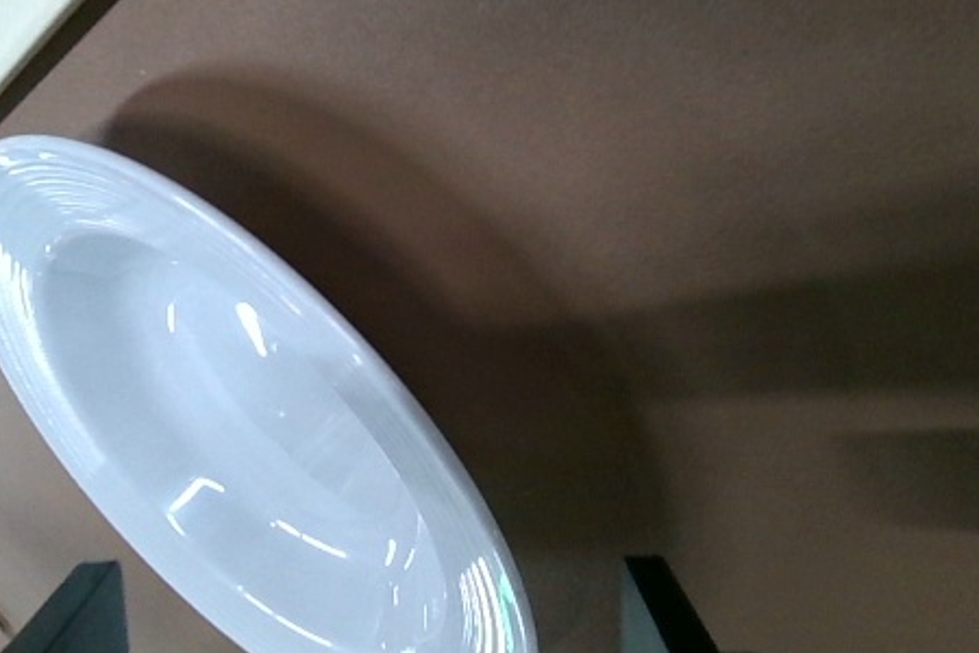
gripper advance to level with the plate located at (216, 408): 130 millimeters
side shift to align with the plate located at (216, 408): 63 millimeters left
